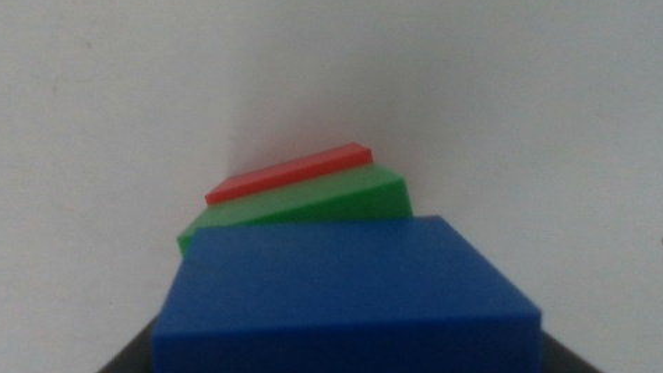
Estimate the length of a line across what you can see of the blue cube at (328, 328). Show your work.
Physical size ≈ 5.9 cm
Endpoints: (154, 328), (540, 328)
Apparent size = 540 - 154 = 386 px
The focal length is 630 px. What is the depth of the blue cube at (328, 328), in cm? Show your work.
Depth = focal length * physical size / apparent size = 630 * 5.9 / 386 = 9.6 cm
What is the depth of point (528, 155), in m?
0.238
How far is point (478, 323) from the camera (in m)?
0.099
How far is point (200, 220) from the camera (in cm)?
18.8
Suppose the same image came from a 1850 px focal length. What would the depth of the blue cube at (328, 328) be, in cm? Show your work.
Depth = focal length * physical size / apparent size = 1850 * 5.9 / 386 = 28.3 cm
